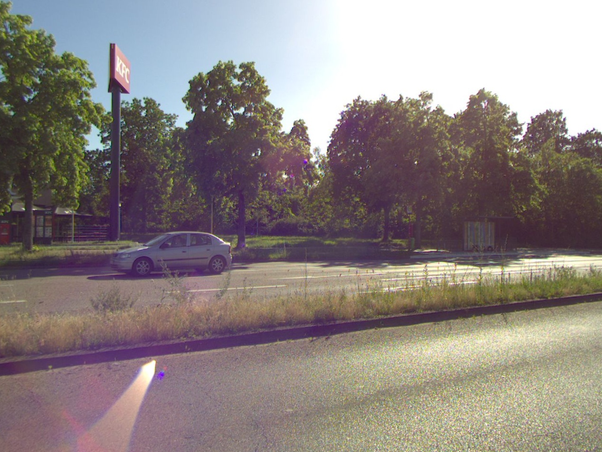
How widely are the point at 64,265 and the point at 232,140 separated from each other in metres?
11.8

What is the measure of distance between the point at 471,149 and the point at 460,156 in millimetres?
2420

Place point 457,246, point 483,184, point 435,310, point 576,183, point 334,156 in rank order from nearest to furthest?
1. point 435,310
2. point 457,246
3. point 483,184
4. point 334,156
5. point 576,183

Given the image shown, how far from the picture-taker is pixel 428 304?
8.07m

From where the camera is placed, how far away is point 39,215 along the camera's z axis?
31107 millimetres

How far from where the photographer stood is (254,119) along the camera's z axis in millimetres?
27179

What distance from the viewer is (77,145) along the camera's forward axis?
21.3m

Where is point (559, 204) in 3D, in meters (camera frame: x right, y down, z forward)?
(25.61, -2.12, 49.03)

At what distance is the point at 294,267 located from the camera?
17.2 metres

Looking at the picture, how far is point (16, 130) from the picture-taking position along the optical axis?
19.2m

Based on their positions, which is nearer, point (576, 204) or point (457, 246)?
point (457, 246)

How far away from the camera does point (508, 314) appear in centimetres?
828

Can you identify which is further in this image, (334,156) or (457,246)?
(334,156)

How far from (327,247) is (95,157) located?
3218 centimetres

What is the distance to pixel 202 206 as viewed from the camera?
55393mm

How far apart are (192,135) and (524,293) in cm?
1948

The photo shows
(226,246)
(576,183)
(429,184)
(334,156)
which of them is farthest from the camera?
(576,183)

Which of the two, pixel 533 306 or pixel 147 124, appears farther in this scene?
pixel 147 124

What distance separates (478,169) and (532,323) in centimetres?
3645

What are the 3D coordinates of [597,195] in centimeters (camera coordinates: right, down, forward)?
(3064, -306, 5147)

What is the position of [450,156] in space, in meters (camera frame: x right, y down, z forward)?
(13.16, -5.92, 42.68)

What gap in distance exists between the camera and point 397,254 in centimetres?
2945

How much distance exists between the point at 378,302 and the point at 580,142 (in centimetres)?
7781
